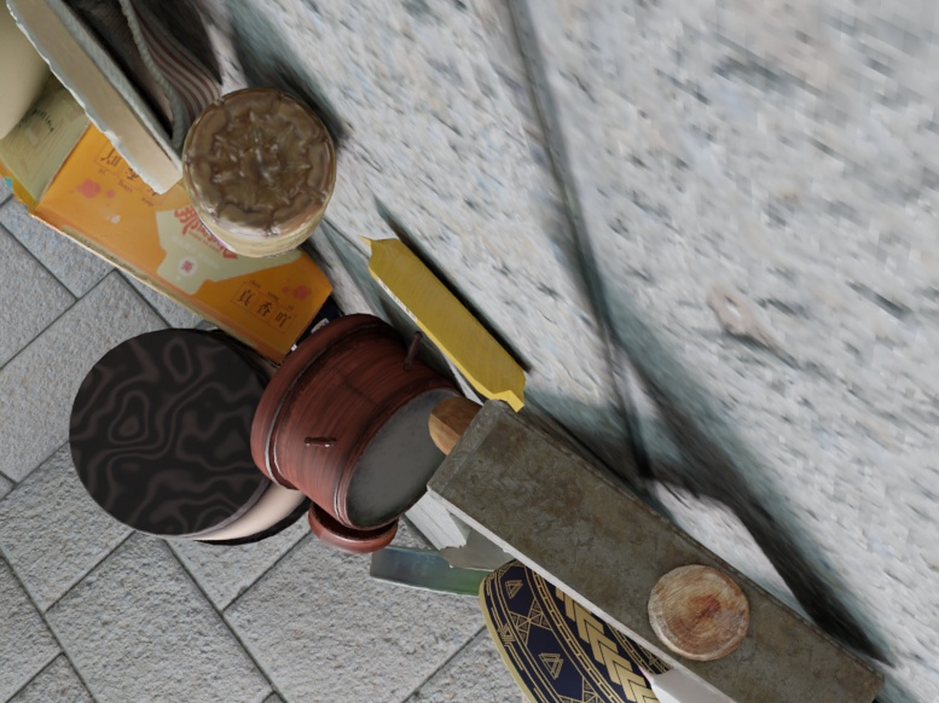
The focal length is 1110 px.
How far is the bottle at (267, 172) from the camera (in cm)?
49.5
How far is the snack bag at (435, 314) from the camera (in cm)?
47.0
